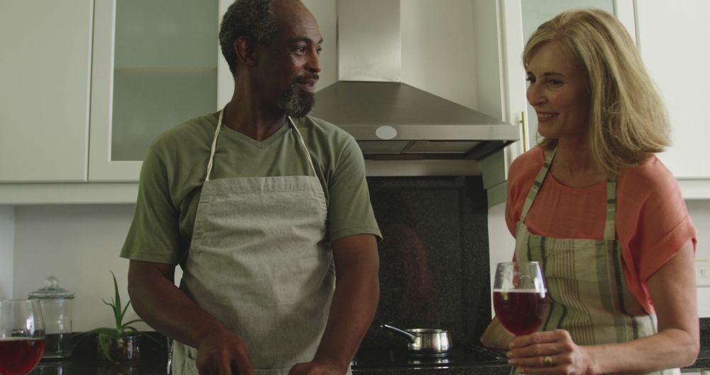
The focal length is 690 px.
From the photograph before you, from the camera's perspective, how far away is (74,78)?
221 centimetres

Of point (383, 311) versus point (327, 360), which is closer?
point (327, 360)

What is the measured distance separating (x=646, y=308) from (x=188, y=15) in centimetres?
173

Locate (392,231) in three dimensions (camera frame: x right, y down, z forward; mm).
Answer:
(138, 164, 2563)

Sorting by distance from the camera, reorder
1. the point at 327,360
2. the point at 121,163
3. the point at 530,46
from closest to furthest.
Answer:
the point at 327,360
the point at 530,46
the point at 121,163

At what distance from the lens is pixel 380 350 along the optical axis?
2.46 metres

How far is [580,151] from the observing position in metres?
1.25

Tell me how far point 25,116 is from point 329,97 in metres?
0.97

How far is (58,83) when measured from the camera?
221 cm

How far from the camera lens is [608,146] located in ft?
3.76

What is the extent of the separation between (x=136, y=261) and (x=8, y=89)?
1.32 m

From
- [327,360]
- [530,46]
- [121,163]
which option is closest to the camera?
[327,360]

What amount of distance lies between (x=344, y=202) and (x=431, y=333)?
1.15 metres

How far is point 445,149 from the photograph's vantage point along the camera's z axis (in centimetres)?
246

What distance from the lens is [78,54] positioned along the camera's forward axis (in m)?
2.22

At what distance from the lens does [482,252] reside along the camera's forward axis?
2572mm

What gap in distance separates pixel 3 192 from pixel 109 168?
341 mm

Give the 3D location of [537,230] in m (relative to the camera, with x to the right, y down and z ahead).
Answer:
(0.33, 0.08, 1.24)

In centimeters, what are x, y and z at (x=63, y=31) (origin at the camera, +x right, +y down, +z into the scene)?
(-94, -50, 223)

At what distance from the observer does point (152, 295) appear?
114 cm

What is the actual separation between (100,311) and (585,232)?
74.2 inches

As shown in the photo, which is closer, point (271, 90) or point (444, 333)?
point (271, 90)

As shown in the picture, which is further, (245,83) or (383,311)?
(383,311)
